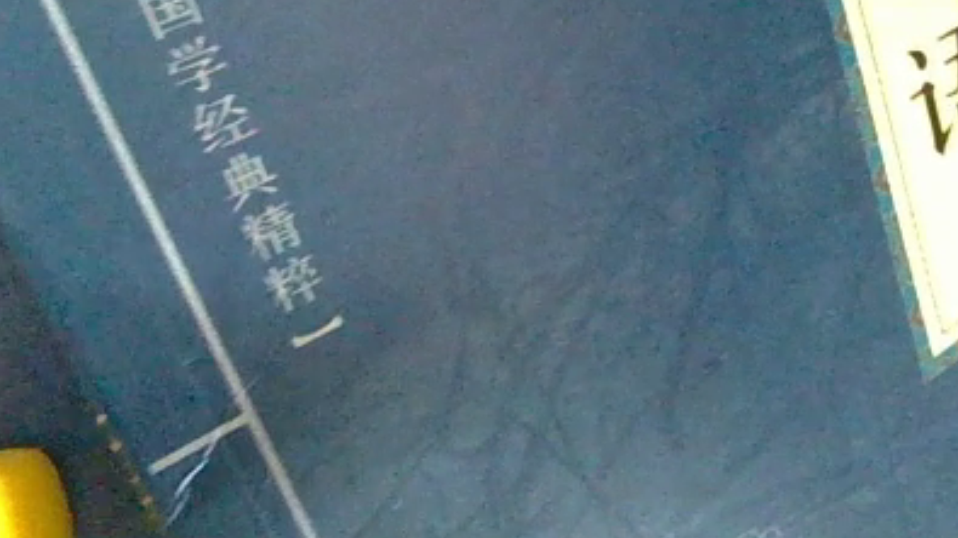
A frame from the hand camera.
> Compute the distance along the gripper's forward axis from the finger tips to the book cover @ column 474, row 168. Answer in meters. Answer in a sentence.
Measured along the approach axis, the fingertips are short of the book cover @ column 474, row 168 by 0.015 meters.
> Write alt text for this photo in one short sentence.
A close-up of a dark blue book cover with pale Chinese characters, a light line and part of a cream label.
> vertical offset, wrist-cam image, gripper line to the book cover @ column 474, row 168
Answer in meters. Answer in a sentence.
To line the gripper up with the book cover @ column 474, row 168 in its own frame, it must move 0.028 meters up.
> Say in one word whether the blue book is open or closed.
Closed
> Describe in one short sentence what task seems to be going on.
The gripper's camera is close over a blue book, perhaps to handle it, though the exact task isn't clear.
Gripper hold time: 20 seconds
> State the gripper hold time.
20 seconds
